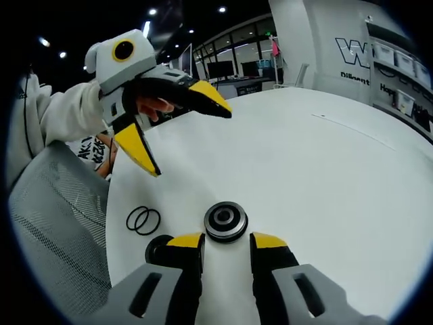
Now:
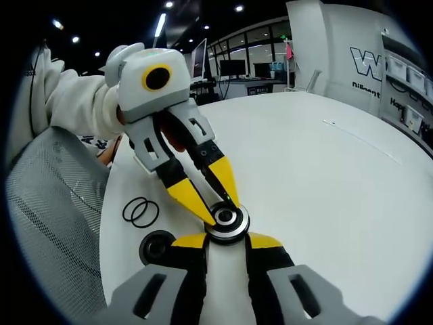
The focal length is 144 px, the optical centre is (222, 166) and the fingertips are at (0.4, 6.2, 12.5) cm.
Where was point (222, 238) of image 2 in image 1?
[220, 236]
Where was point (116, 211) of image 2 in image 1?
[119, 221]
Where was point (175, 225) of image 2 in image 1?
[176, 229]
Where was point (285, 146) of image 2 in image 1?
[276, 143]
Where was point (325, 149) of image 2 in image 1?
[316, 143]
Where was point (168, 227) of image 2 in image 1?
[170, 231]
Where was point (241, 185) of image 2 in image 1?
[239, 186]
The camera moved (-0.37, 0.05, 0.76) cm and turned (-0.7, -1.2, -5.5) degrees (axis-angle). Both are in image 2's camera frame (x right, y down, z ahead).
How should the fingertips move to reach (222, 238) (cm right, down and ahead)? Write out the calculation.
Same point in image 1: (220, 236)
Lens distortion: small
With the camera's turn undone = (220, 236) rotated by (0.7, 1.2, 5.5) degrees = (216, 233)
Shift in x = 216 - 222 = -6 px, too small to triangulate
Depth ≈ 11.2 cm
Right of the camera ≈ -0.1 cm
Down from the camera ≈ 6.1 cm
From the fingertips = (right, down, depth) - fingertips = (-0.1, 6.1, 11.2) - (0.4, 6.2, 12.5) = (-0.5, -0.1, -1.3) cm
Between the fingers? yes
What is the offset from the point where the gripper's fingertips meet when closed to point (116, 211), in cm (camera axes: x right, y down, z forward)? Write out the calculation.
Same point in image 1: (119, 221)
Lens distortion: too large to triangulate
Depth ≈ 16.1 cm
Right of the camera ≈ -15.7 cm
Down from the camera ≈ 6.6 cm
From the fingertips = (right, down, depth) - fingertips = (-15.7, 6.6, 16.1) - (0.4, 6.2, 12.5) = (-16.1, 0.4, 3.6) cm
Between the fingers? no
